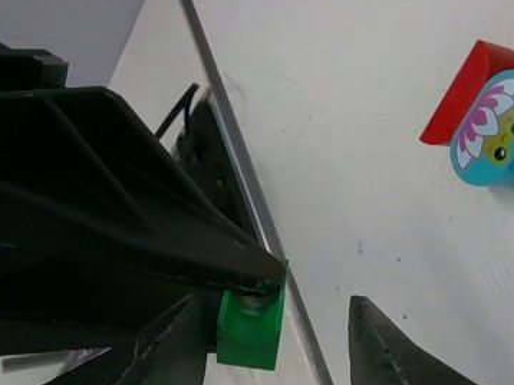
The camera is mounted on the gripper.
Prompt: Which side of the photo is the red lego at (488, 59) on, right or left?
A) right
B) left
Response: A

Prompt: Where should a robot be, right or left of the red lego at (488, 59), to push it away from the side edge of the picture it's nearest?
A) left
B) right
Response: B

